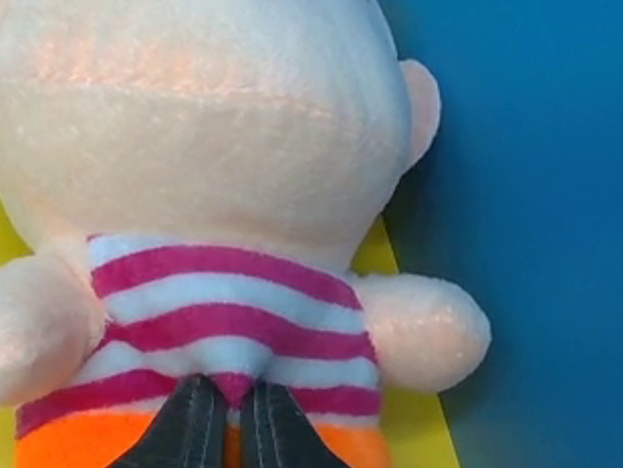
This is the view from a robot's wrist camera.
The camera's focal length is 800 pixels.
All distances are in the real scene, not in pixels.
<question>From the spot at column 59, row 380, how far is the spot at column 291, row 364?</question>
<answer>4.2cm.</answer>
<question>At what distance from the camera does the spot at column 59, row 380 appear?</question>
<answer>13.7cm.</answer>
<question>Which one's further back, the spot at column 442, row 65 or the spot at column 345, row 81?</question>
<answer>The spot at column 442, row 65.</answer>
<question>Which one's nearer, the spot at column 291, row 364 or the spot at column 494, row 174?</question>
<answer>The spot at column 291, row 364.</answer>
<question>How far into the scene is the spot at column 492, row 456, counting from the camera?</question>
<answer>19.5cm.</answer>
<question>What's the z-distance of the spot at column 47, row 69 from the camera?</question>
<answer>14.4cm.</answer>
